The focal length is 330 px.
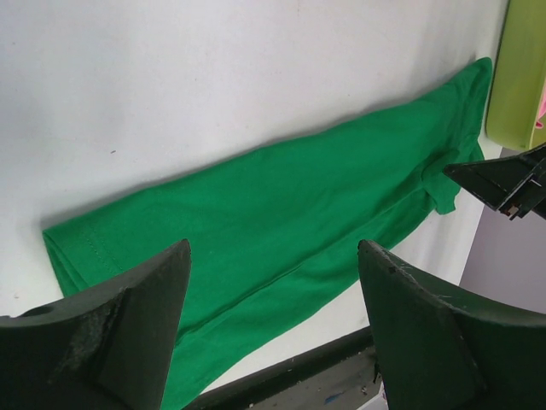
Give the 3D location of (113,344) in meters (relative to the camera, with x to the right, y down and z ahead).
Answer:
(-0.039, 0.033, 0.079)

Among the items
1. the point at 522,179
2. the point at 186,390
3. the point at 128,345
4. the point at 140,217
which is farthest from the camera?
the point at 522,179

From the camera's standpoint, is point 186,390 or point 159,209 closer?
point 159,209

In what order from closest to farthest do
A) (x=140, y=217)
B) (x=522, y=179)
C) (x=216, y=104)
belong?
(x=140, y=217) < (x=216, y=104) < (x=522, y=179)

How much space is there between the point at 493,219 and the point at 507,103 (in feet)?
1.067

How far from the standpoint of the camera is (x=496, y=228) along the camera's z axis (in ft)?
2.530

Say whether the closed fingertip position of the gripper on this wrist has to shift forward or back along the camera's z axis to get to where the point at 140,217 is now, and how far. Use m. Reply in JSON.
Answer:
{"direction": "forward", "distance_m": 0.069}

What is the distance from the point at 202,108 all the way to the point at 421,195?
0.355 meters

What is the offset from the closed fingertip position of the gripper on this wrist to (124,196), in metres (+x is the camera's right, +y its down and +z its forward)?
(-0.095, -0.025, 0.064)

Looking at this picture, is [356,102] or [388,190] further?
[388,190]

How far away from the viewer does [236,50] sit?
0.781 feet

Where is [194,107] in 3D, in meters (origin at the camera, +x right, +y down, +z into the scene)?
(-0.056, -0.069, 0.229)

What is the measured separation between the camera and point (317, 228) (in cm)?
34.3

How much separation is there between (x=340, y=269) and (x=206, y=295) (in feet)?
0.602

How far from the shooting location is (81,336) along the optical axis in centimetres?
6.7

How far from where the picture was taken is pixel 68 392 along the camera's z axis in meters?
0.067

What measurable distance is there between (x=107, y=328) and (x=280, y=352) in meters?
0.331

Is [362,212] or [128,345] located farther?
[362,212]

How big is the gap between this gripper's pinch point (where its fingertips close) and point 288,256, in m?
0.182

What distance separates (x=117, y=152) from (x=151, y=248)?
0.068 meters

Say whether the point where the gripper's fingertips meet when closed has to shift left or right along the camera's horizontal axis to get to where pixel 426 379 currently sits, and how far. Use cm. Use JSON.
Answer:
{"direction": "right", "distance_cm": 3.9}

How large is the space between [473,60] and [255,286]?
0.480m

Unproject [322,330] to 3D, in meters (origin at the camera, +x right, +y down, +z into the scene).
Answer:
(0.060, 0.156, 0.424)

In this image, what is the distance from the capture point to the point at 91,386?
71mm

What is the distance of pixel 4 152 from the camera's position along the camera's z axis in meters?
0.168

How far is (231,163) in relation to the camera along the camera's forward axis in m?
0.258

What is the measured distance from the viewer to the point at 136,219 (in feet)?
0.711
